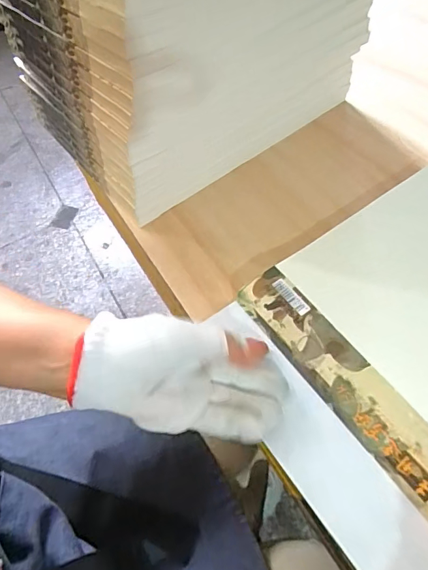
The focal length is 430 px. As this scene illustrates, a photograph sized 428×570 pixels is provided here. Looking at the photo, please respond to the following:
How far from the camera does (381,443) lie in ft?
1.224

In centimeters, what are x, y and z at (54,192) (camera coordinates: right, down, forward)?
(-60.0, -34.5, 152.7)

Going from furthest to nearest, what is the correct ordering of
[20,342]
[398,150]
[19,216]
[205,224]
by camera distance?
[19,216] > [398,150] > [205,224] > [20,342]

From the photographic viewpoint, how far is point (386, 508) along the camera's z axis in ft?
1.210

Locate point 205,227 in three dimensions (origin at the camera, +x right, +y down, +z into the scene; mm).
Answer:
(-12, -68, 493)

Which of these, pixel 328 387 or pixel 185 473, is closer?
pixel 328 387

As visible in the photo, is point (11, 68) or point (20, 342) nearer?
point (20, 342)

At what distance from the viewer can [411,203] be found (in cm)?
48.9

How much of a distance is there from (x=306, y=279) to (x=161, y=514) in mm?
293

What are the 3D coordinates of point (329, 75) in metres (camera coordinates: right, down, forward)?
(0.151, -0.274, 0.536)

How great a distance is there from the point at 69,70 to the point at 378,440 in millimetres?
412

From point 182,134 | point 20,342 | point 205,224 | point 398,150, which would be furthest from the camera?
point 398,150

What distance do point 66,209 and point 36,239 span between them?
0.150m

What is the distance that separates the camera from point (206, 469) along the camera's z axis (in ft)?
1.715

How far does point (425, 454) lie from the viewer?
37.1 centimetres

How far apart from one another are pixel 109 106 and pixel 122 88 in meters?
0.037

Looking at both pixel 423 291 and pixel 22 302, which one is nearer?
pixel 22 302

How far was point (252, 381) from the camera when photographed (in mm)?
388

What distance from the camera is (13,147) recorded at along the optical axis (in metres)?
1.616

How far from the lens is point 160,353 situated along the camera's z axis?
1.034 feet

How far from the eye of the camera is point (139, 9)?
0.273 m

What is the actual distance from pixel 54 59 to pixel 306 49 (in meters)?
0.281

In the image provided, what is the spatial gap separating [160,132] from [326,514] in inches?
12.88
